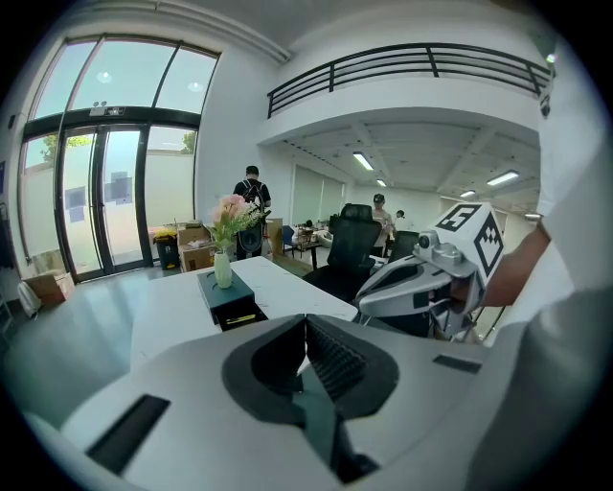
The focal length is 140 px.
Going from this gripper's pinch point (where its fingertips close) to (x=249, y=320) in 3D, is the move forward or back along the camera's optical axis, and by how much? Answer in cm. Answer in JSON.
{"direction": "forward", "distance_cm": 30.6}

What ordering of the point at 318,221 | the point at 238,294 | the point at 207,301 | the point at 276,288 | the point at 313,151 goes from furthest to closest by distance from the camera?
the point at 318,221 > the point at 313,151 > the point at 276,288 > the point at 238,294 > the point at 207,301

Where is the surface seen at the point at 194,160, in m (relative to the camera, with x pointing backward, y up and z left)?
(-2.081, 1.579, 2.067)

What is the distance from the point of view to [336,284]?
1.272 meters

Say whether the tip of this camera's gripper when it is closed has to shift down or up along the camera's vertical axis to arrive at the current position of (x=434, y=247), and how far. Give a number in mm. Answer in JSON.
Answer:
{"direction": "up", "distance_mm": 50}

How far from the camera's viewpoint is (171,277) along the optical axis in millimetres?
559

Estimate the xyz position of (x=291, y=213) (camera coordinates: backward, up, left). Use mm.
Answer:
(-4025, 902, 405)

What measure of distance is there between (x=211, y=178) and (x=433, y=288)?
3111mm

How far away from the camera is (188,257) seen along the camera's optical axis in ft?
5.462

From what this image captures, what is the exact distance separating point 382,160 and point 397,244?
3171 mm

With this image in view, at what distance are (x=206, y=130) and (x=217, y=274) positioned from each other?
9.838 feet

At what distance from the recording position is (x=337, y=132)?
7.925 feet

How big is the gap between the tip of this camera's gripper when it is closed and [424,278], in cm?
13.2

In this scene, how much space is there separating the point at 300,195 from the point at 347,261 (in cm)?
325.9

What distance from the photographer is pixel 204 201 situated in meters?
2.281

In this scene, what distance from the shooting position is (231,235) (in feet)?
1.427

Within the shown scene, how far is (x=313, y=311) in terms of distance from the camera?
49.6 centimetres

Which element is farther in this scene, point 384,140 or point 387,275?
point 384,140

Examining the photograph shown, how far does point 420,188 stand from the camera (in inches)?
162.86

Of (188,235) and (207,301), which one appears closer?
(207,301)

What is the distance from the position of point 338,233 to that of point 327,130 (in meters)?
2.282

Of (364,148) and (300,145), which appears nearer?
(364,148)

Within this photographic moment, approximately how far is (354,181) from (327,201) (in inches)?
52.05

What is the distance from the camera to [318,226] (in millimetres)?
5310

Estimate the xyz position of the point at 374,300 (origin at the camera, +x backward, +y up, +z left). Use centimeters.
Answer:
(-14.5, -6.1, -7.6)

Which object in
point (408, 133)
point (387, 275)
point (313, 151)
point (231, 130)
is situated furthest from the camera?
point (313, 151)

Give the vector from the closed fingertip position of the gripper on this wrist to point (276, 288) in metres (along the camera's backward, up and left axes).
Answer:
(-0.507, -0.136, 0.138)
